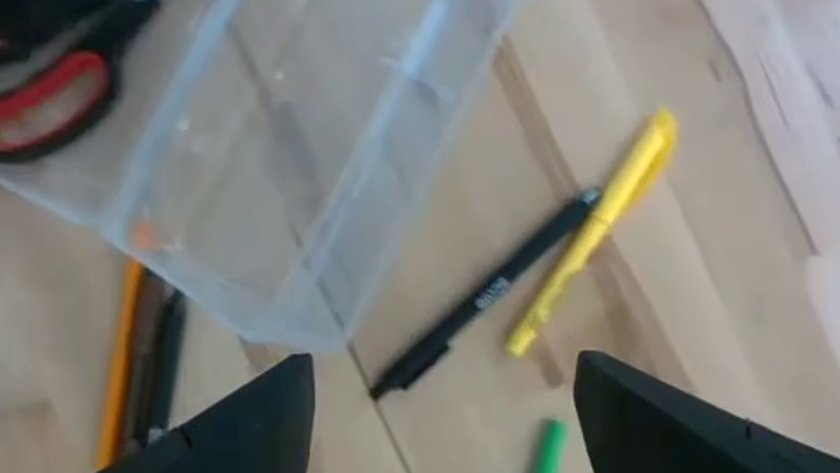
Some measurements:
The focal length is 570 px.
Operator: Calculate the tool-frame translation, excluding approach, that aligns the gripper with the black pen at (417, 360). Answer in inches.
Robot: 0.2in to the left, 2.7in down
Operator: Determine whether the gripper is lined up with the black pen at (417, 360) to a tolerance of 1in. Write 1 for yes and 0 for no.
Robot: 0
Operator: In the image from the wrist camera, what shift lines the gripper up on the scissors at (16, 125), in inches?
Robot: 7.3in to the left, 1.4in up
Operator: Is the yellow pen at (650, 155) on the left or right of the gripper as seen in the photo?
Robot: right
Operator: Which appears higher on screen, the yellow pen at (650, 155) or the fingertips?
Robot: the yellow pen at (650, 155)
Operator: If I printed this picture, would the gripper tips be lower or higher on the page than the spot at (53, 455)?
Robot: higher
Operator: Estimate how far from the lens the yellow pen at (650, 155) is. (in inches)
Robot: 10.7in
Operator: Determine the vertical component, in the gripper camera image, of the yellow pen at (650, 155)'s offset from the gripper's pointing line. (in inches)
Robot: 0.8in up
